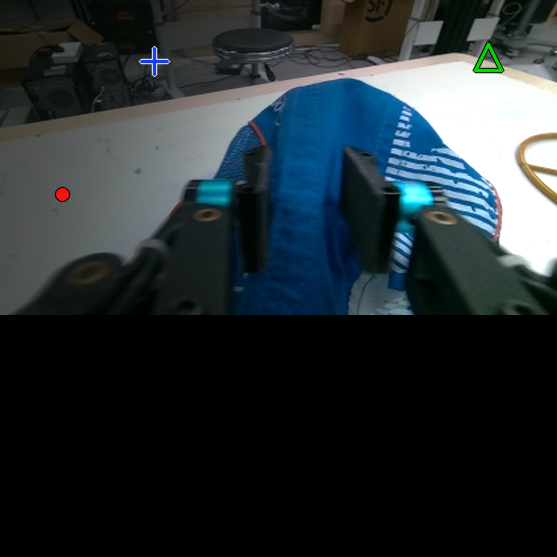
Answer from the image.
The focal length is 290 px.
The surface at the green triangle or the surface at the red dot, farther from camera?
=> The surface at the green triangle
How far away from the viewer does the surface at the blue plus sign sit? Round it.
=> Roughly 91 inches
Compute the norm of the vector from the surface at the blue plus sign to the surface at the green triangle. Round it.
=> Roughly 114 inches
